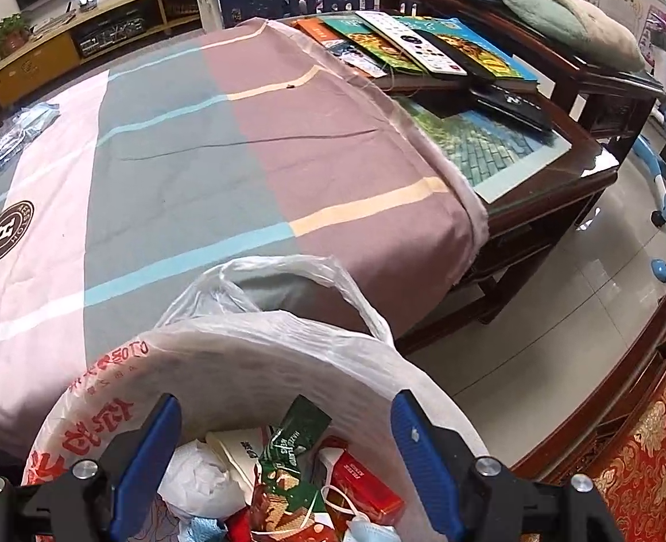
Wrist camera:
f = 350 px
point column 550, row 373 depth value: 65.3 centimeters
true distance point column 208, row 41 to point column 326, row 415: 55.5 centimeters
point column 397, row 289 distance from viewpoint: 24.7 centimeters
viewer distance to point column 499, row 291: 63.7 centimeters
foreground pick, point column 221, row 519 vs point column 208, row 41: point column 221, row 519
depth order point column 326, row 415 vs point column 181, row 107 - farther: point column 181, row 107
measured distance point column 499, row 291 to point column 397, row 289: 48.3 centimeters
